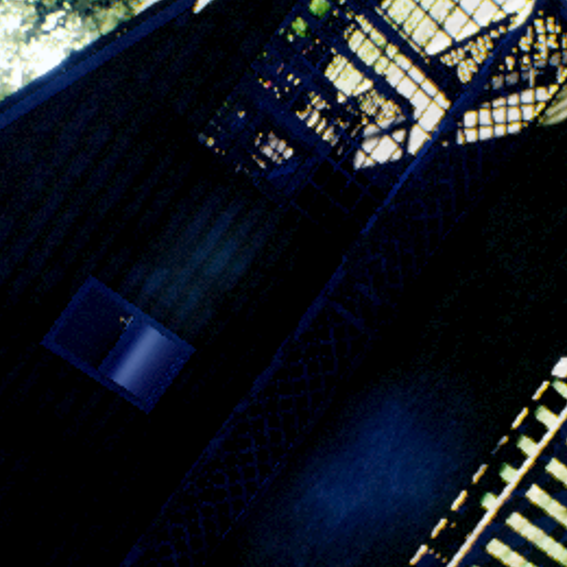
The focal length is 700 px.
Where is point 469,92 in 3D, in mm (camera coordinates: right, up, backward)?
(2397, 2393, -9385)

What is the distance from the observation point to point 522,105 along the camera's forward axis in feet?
32.2

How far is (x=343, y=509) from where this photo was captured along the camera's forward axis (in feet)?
24.3

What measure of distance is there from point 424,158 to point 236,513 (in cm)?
535

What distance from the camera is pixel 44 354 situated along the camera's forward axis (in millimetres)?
8430

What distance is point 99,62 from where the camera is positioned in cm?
788

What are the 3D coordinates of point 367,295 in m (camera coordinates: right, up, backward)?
(1.12, -0.21, -9.38)

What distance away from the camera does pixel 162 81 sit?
8.07 meters

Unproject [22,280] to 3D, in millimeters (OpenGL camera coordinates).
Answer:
(-3109, -3, -8320)

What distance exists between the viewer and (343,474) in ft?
25.9

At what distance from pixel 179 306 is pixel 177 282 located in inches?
11.9

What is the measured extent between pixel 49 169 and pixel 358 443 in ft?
15.9

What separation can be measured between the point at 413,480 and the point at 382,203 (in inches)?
158

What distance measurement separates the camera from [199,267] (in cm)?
881

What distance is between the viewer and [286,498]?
868 cm

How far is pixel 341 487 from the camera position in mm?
7750

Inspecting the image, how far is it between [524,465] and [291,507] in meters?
4.99

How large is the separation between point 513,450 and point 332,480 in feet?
14.3
